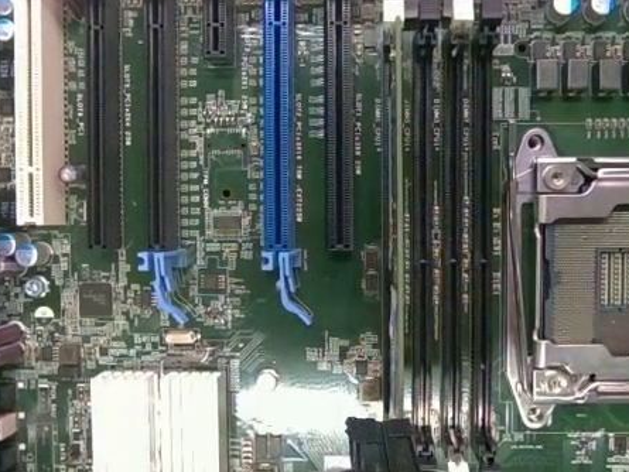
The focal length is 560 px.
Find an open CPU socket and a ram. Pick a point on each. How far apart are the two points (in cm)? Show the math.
Open CPU socket: at (615, 266), depth ~ 18.9 cm
Ram: at (392, 211), depth ~ 19.2 cm
Difference in the image plane ~ 7.8 cm
Depth difference = 19.2 - 18.9 = 0.3 cm
Distance = sqrt(difference in the image plane**2 + depth difference**2) = sqrt(7.8**2 + 0.3**2) = 7.8 cm
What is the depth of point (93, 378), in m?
0.188
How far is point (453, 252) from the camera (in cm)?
19.2
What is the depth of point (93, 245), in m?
0.187
